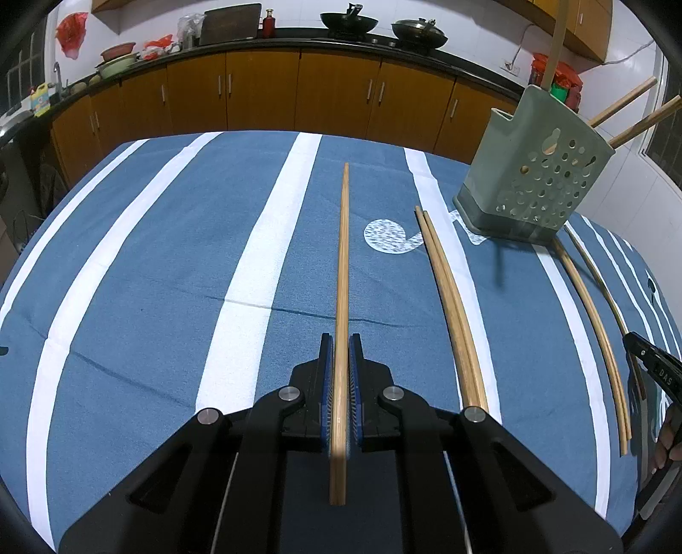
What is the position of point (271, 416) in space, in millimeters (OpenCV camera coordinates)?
(-19, 39, 64)

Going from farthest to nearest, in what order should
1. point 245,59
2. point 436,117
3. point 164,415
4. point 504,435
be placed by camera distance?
1. point 436,117
2. point 245,59
3. point 164,415
4. point 504,435

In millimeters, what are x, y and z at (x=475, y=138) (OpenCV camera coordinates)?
(756, -772, 1181)

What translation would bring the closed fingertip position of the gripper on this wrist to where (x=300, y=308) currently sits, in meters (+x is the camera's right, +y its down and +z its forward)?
(-0.022, -0.017, 0.013)

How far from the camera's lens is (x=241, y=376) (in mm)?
115

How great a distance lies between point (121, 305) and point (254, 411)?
12.9cm

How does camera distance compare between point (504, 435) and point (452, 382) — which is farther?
point (452, 382)

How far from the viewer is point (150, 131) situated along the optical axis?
1.125 metres

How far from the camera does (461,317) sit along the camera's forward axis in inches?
5.88

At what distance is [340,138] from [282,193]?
145 millimetres

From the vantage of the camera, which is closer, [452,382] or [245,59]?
[452,382]

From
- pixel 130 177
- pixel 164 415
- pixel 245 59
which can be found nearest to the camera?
pixel 164 415

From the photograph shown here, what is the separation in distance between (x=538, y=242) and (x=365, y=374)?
0.863ft

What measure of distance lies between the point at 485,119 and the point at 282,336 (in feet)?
5.030

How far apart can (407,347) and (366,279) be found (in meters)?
0.050

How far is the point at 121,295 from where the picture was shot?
0.127 meters

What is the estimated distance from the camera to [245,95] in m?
1.053

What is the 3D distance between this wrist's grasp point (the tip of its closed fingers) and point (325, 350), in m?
0.026

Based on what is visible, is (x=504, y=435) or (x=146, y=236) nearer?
(x=504, y=435)

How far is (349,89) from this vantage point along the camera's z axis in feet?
3.438

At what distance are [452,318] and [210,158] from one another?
0.271 metres

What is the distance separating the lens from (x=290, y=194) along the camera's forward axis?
0.209 metres

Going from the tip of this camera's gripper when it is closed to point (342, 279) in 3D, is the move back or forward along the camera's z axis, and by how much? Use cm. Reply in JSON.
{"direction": "forward", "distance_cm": 2.1}

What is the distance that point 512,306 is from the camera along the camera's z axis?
0.167 m

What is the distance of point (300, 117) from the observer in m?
1.173

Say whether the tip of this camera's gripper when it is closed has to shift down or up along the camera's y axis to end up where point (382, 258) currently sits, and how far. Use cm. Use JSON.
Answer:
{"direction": "up", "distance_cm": 4.7}

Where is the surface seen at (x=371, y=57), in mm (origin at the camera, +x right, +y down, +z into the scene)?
(145, -1026, 907)
